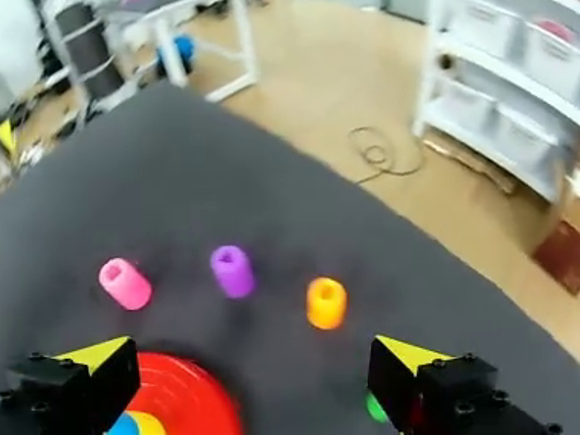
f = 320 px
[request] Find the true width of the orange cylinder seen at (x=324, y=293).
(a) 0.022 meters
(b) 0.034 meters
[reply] b
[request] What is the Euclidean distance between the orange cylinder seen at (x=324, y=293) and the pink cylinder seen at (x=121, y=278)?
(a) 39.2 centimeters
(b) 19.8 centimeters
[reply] b
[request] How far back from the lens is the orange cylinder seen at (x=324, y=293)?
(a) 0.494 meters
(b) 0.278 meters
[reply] b
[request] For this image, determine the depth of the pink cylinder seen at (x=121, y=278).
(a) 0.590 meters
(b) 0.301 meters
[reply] b
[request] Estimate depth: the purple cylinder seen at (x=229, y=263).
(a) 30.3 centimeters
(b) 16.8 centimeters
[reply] a
